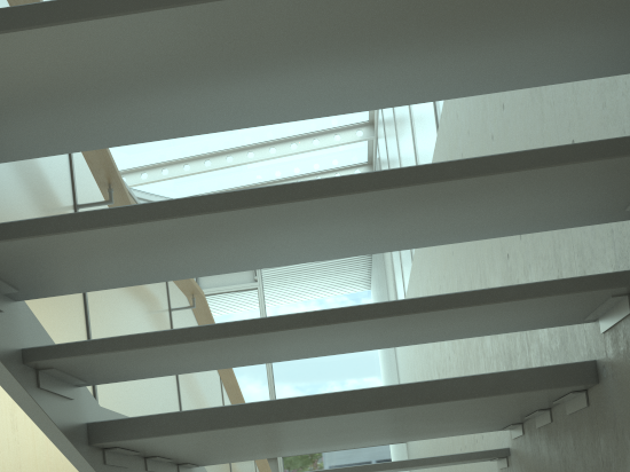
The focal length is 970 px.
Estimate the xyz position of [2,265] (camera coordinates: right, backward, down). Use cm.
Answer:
(-67, -211, 6)

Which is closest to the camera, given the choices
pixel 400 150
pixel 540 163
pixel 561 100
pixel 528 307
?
pixel 540 163

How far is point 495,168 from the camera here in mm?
1945

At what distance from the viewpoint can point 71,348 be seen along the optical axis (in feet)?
7.84

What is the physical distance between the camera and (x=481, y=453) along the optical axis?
4.56 metres

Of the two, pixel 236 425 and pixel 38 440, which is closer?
pixel 236 425

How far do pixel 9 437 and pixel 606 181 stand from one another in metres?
10.1

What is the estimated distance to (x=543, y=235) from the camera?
3422mm

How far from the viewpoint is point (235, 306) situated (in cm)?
1503

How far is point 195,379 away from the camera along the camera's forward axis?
16.9ft

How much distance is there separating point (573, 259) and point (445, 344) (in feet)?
13.6

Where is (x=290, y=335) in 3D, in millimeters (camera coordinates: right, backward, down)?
(-62, -2442, 248)

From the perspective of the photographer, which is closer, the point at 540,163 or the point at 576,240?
the point at 540,163

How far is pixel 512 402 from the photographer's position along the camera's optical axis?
3.10 metres

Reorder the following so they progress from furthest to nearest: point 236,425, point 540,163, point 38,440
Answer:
point 38,440 > point 236,425 > point 540,163

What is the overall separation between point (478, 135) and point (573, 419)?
1.83 metres

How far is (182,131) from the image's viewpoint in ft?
6.44

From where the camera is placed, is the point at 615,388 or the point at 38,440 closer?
the point at 615,388

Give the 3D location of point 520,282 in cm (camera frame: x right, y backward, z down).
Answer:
(81, -392, 19)

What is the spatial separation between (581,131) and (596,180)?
798 mm

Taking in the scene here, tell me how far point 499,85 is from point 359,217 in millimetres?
381

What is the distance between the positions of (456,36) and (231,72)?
0.38 metres

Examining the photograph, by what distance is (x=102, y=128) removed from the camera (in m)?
1.91
